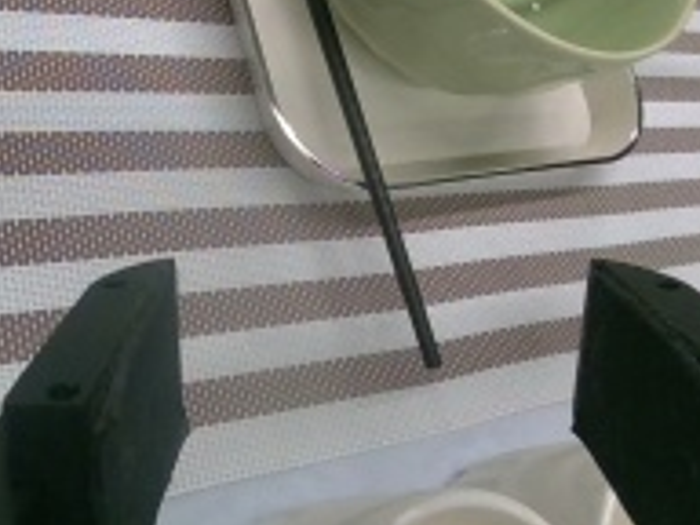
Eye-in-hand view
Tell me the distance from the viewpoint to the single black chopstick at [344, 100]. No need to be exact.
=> ~22 centimetres
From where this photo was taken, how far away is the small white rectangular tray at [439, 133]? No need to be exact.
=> ~26 centimetres
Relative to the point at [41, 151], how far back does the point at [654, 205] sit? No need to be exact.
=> ~12 centimetres
